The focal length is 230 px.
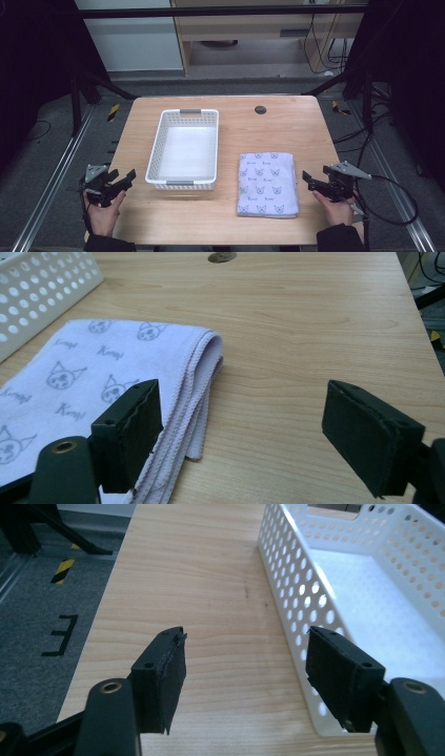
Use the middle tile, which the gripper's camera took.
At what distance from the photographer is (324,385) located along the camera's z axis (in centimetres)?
18.1

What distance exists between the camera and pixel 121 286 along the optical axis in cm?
35.7

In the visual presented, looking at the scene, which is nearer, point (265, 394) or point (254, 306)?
point (265, 394)

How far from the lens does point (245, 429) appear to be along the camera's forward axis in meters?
0.166

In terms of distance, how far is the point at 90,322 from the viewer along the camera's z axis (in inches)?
8.48

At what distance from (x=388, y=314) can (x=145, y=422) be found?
25.6 cm

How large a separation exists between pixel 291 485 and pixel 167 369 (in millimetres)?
114

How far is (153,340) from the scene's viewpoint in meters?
0.189

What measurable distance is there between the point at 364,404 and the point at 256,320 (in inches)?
7.55

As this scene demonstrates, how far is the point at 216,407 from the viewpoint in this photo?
18.2 cm

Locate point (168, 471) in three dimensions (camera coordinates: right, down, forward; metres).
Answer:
(-0.033, 0.057, 0.138)

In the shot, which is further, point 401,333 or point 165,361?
point 401,333

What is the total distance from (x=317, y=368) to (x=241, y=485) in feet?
0.381

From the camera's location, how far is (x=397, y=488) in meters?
0.066

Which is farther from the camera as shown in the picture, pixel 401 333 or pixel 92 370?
pixel 401 333

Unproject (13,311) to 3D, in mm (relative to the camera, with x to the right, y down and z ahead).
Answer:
(-243, -77, 264)

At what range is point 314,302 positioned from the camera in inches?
10.17

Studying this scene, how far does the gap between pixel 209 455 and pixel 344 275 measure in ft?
0.915

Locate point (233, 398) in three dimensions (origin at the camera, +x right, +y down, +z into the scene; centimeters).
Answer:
(0.9, 1.7, 18.6)

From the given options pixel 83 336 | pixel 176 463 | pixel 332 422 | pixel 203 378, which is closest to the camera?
pixel 332 422

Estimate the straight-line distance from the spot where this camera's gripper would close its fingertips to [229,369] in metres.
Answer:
0.097

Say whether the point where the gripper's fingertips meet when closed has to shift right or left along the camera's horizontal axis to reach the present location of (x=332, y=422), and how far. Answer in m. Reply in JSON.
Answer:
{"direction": "right", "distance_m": 0.035}

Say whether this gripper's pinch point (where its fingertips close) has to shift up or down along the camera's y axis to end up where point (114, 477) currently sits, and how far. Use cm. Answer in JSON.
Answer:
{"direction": "down", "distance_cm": 2.3}

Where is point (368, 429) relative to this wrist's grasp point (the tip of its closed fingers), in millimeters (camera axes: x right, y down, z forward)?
(37, 9, -42)

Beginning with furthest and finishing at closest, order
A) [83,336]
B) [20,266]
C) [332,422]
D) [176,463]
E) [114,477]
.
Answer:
[20,266] > [83,336] > [176,463] > [332,422] > [114,477]

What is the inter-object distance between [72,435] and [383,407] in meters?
0.178

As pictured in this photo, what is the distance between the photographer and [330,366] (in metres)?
0.194
